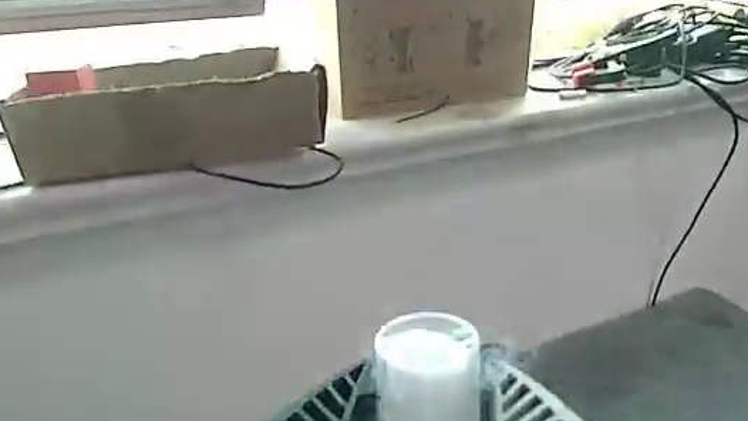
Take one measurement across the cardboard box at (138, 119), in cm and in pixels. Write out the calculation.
Physical size ~ 18.9 cm
Edge pixels: (9, 137), (326, 94)
Apparent size = sqrt((326 - 9)**2 + (137 - 94)**2) = 320 px
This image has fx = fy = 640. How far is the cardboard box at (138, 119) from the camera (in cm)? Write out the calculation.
Depth = focal length * physical size / apparent size = 640 * 18.9 / 320 = 37.8 cm
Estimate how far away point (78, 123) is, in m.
0.382
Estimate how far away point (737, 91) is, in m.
0.707
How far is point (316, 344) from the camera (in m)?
0.557
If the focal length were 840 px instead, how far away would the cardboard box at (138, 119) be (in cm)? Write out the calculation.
Depth = focal length * physical size / apparent size = 840 * 18.9 / 320 = 49.6 cm
